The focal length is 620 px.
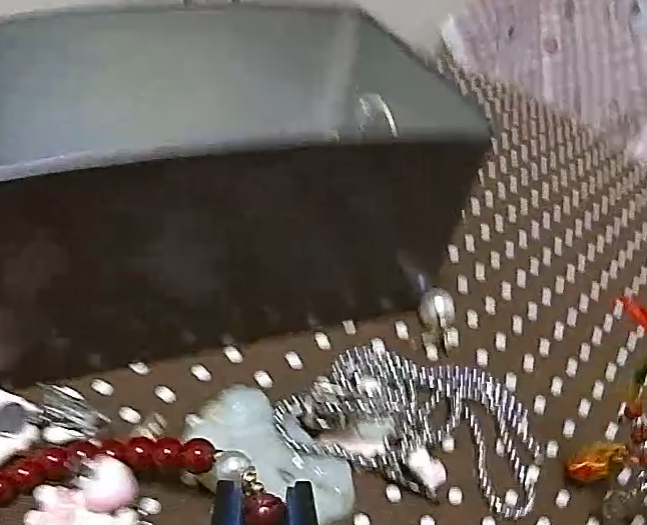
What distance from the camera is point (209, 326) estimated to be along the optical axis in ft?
0.534

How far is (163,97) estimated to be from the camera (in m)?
0.209

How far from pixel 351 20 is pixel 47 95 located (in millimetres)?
109

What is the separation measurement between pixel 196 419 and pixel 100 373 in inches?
1.17

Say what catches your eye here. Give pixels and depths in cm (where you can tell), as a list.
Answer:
- pearl earring (434, 304): 19.2 cm
- pink charm (86, 513): 12.1 cm
- dark open box (202, 209): 13.5 cm
- silver chain (434, 419)
- pale jade pendant (280, 450): 14.3 cm

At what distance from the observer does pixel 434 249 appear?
0.179m

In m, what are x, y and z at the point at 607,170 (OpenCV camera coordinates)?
(0.157, -0.054, 0.317)

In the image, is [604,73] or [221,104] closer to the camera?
[221,104]

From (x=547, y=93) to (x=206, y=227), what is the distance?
0.853m

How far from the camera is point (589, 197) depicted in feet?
0.946

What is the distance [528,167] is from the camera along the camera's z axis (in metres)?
0.294

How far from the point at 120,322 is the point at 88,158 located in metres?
0.048

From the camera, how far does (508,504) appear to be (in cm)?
15.3

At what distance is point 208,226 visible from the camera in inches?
5.44

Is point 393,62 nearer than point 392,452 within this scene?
No

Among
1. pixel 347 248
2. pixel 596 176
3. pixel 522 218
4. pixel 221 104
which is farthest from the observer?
pixel 596 176

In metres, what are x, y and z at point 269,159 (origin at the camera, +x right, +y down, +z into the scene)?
(-0.011, -0.022, 0.132)

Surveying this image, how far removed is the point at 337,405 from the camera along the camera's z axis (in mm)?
162
